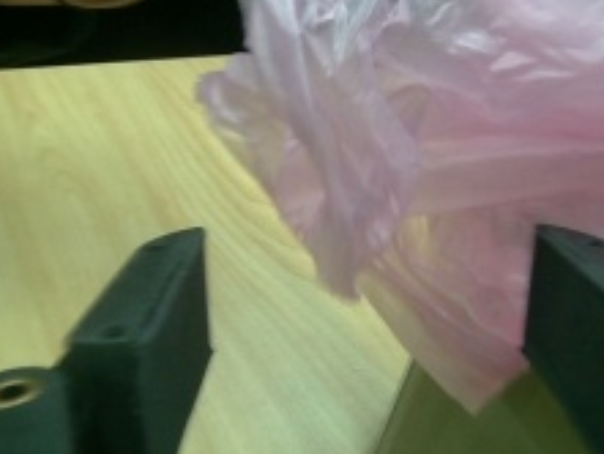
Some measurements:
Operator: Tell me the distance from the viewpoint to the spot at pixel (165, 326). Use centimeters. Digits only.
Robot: 7.4
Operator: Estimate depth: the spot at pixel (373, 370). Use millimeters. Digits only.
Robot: 349
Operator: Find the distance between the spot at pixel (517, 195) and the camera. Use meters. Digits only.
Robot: 0.104
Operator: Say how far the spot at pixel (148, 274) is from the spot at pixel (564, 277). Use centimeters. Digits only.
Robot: 5.9
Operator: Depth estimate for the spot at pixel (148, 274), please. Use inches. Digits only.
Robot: 3.3
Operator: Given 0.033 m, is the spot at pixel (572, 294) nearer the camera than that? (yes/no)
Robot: No
